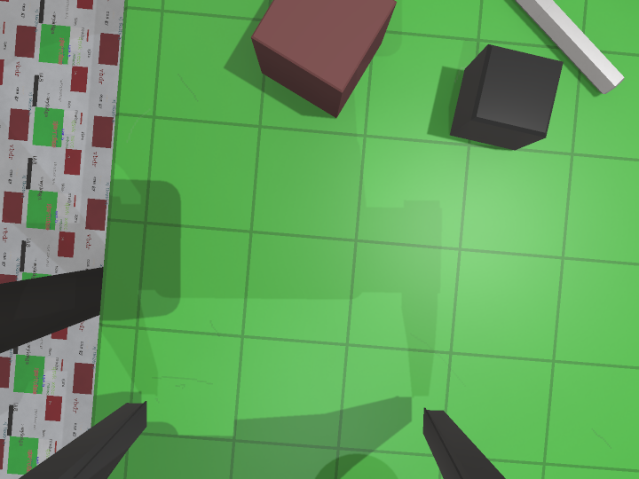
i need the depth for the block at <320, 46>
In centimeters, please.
~12.6 cm

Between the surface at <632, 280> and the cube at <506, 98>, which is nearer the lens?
the cube at <506, 98>

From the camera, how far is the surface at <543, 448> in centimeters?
~15.8 cm

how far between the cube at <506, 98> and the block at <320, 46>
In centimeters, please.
~5.5 cm

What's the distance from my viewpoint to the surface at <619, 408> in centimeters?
~15.8 cm

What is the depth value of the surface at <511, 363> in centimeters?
~15.7 cm

